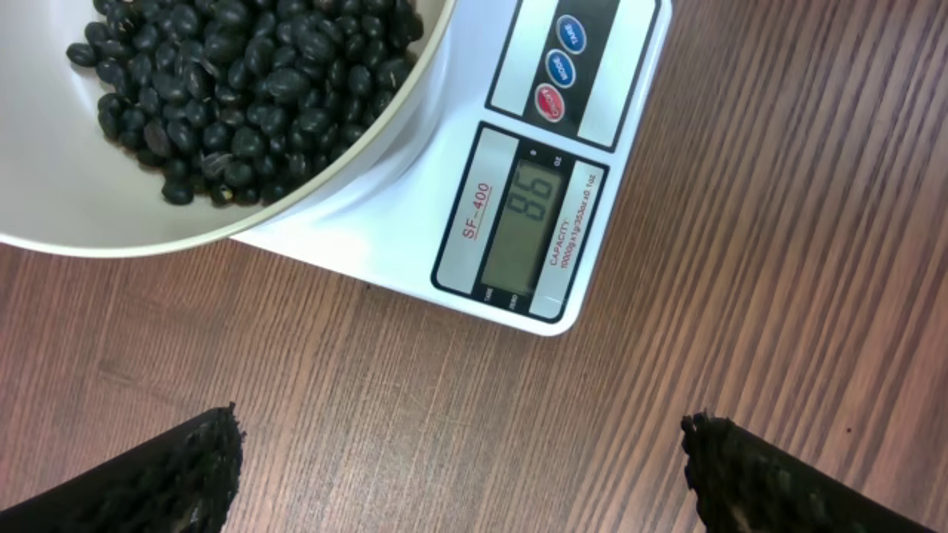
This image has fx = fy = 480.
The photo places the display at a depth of 19.2 cm.
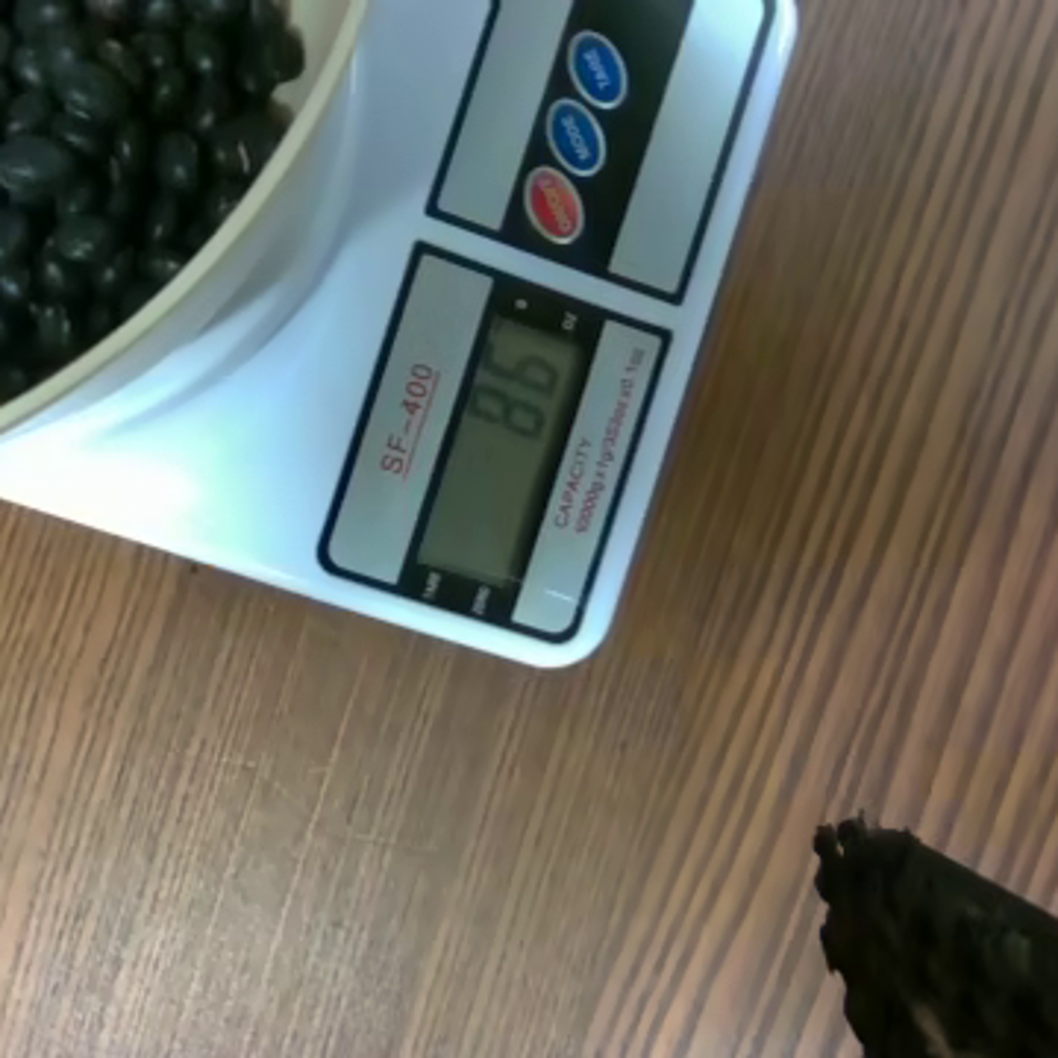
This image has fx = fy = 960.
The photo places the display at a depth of 19.2 cm.
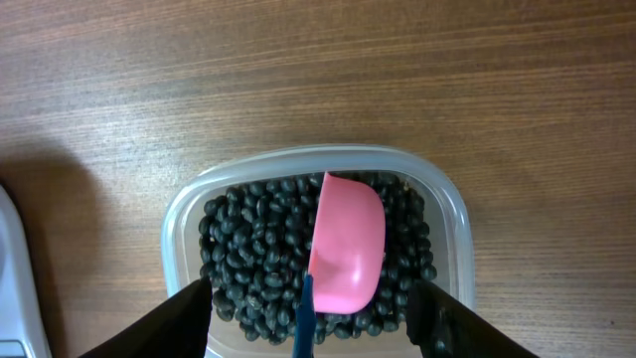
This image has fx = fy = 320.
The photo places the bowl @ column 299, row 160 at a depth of 16.2 cm.
